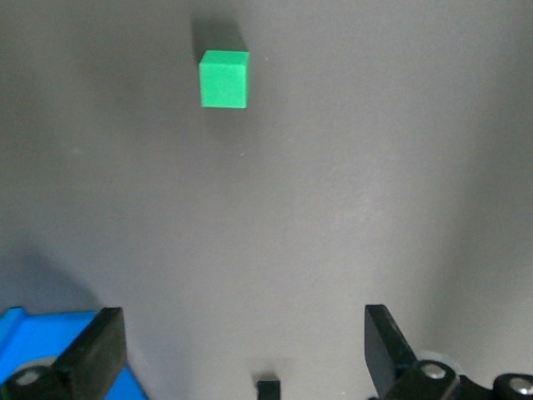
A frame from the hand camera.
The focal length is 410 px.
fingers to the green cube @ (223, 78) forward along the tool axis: 16.3 centimetres
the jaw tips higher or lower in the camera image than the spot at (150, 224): Lower
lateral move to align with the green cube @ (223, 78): Left by 2.7 centimetres
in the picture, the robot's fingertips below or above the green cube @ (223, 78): Below
